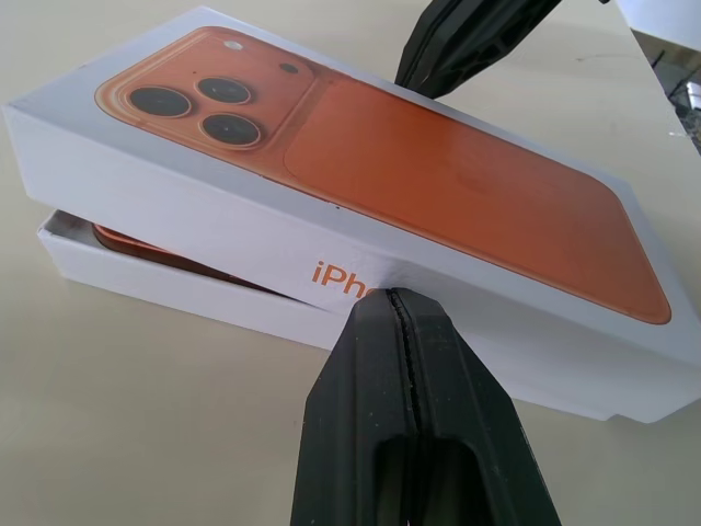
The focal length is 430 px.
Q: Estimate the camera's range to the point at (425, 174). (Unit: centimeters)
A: The point at (425, 174) sits about 12.0 centimeters away.
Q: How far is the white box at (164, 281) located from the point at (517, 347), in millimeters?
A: About 96 millimeters, straight-line.
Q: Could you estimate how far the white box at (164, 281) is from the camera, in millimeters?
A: About 121 millimeters.
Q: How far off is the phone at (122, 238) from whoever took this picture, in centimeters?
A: 11.7 centimeters, roughly.
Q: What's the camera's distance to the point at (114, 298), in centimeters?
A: The point at (114, 298) sits about 13.0 centimeters away.
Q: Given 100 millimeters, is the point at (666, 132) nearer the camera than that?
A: Nope.
